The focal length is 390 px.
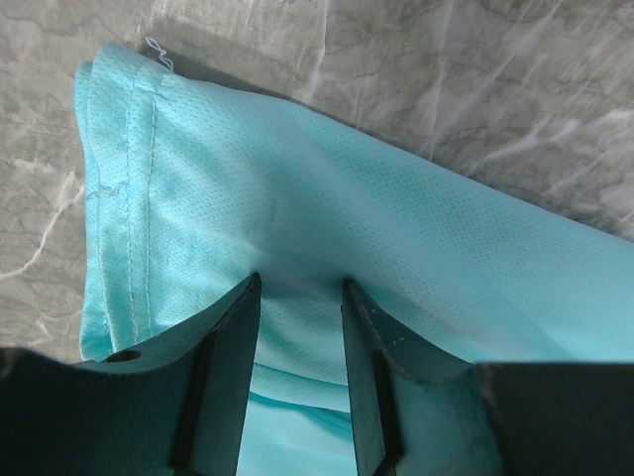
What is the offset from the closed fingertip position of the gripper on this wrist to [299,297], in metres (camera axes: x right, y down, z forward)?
(0.000, 0.005, 0.002)

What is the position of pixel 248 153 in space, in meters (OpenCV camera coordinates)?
(-0.021, -0.027, 0.118)

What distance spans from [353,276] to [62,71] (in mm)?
112

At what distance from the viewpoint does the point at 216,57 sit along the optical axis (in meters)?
0.109

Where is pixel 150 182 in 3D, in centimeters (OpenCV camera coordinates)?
(-5.4, -1.9, 12.7)

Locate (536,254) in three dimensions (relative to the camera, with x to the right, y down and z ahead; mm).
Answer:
(77, 5, 134)

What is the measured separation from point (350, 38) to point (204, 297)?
0.342 ft

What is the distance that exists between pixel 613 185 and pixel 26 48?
0.183 m

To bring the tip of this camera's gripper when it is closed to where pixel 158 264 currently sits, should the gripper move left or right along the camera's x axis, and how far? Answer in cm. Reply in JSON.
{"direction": "left", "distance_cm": 5.2}

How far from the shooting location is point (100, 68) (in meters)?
0.108

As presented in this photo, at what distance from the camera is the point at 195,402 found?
0.071 m

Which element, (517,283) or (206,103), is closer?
(206,103)

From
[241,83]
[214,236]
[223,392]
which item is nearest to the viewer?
[223,392]

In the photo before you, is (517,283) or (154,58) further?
(517,283)

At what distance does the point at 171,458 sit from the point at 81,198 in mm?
105

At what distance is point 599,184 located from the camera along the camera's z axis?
0.406 feet

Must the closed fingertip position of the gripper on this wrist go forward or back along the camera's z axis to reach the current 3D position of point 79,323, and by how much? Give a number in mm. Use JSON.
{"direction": "forward", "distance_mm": 24}

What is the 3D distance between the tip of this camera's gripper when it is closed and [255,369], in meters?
0.046

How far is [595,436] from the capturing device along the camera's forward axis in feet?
0.098

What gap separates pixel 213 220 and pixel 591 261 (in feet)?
0.432

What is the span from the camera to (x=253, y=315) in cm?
12.9

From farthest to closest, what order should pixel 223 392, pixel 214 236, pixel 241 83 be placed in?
pixel 214 236 > pixel 241 83 > pixel 223 392

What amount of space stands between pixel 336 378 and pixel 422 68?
12.5cm

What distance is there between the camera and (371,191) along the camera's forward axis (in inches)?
4.92

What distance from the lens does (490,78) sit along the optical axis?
0.108m

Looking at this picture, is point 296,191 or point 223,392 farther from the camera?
point 296,191

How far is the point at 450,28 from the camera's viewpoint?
0.334ft
